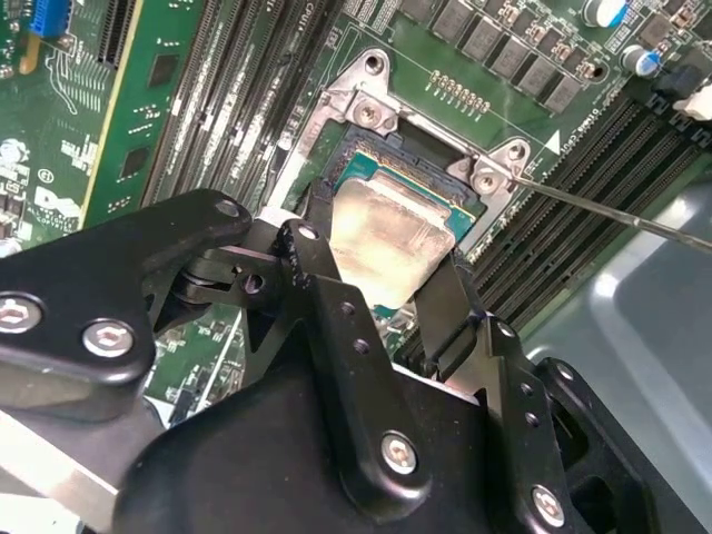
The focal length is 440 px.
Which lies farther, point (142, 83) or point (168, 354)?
point (168, 354)

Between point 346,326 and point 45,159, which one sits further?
point 45,159

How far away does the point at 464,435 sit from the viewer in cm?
8.1

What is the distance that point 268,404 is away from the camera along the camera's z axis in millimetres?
67

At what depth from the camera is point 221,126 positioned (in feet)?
0.466

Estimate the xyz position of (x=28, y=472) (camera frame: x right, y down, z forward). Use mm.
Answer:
(-42, 27, 56)

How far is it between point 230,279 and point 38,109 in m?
0.099

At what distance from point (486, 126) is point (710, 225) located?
0.085 metres

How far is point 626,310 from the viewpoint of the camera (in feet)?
0.536

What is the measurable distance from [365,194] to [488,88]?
5.1 cm

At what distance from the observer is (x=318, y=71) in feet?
0.438

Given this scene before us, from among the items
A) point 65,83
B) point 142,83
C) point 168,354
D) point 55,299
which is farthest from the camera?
point 168,354

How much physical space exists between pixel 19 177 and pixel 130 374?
137mm

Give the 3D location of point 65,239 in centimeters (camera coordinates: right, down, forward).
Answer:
(-4.8, -0.4, 7.3)

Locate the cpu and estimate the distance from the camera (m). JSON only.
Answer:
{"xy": [392, 228], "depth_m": 0.142}

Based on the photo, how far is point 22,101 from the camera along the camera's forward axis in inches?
5.48

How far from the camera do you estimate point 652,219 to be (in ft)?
0.541

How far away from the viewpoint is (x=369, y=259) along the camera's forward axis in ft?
0.487
